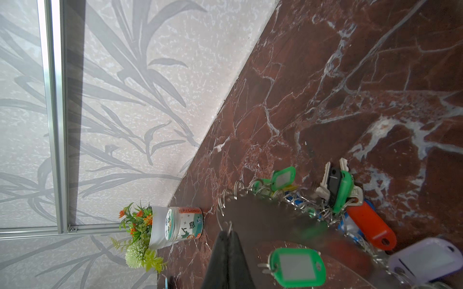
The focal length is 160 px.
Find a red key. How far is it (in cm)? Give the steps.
Pixel: (378, 233)
Edge pixels: (363, 233), (380, 218)
Size in the image = √((380 − 363)² + (233 − 218)²) = 23 px
True size ≈ 2.2 cm
Distance from the camera = focal length × true size / size in the image = 160 × 2.2 / 23 = 15.3 cm
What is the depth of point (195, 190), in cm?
55.1
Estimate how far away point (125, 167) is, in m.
0.621
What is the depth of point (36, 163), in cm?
50.8
